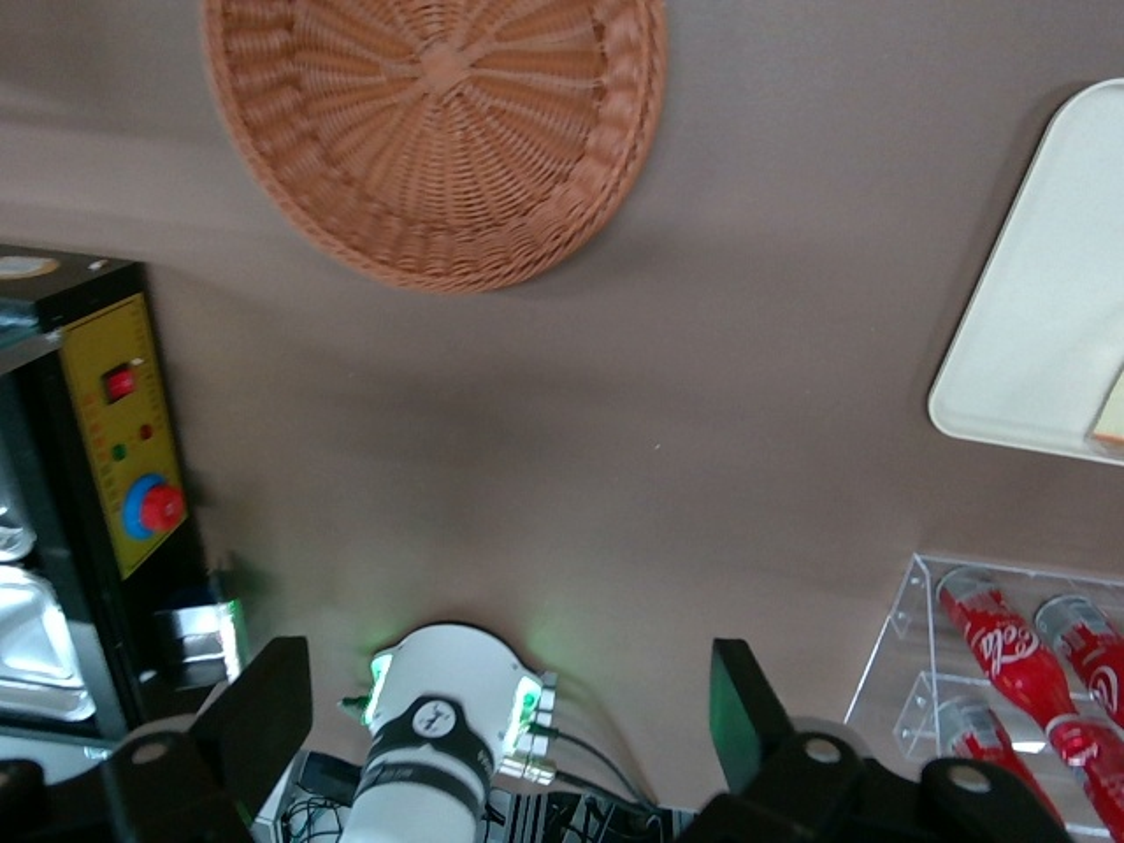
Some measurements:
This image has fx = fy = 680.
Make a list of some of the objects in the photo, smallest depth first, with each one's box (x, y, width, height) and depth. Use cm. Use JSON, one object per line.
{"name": "round wicker basket", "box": [205, 0, 461, 292], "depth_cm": 48.8}
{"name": "white tray", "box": [929, 79, 195, 385], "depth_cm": 52.9}
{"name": "red Coca-Cola bottle", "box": [936, 567, 141, 164], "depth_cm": 54.4}
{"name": "red Coca-Cola bottle", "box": [938, 697, 126, 128], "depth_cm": 57.4}
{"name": "red Coca-Cola bottle", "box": [1034, 595, 90, 132], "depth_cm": 60.8}
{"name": "clear acrylic organizer", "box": [847, 555, 277, 288], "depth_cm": 68.1}

